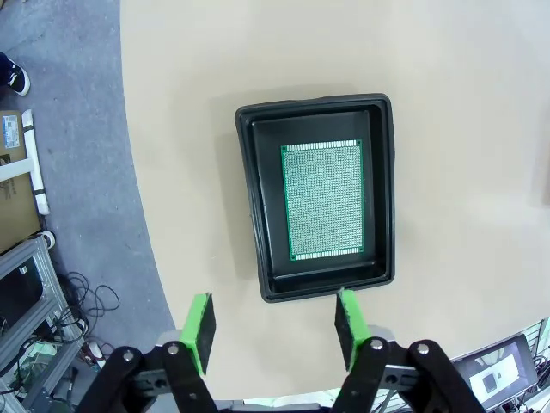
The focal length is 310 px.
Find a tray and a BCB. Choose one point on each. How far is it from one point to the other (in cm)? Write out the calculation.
Tray: at (259, 216), depth ≈ 28.3 cm
BCB: at (324, 200), depth ≈ 30.4 cm
Offset across the image ≈ 6.5 cm
Depth offset = 30.4 − 28.3 = 2.1 cm
Total distance = √(offset across the image² + depth offset²) = √(6.5² + 2.1²) = 6.8 cm
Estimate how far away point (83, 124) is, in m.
1.06
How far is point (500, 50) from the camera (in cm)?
26.2
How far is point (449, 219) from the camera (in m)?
0.32
